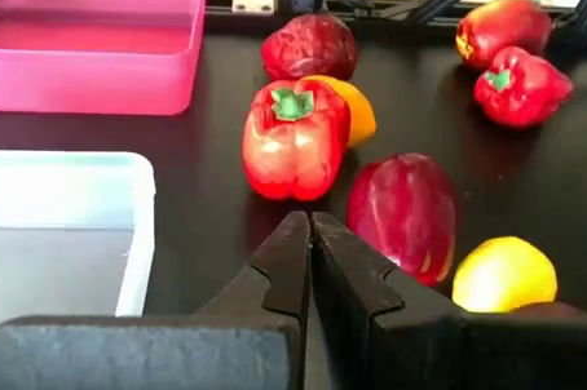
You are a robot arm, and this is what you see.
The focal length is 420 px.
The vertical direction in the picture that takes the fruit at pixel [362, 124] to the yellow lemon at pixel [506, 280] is down.
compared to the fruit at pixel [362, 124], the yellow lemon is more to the right in this shot.
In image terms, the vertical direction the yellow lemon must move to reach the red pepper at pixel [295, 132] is up.
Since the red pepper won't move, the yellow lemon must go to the left in the image to meet it.
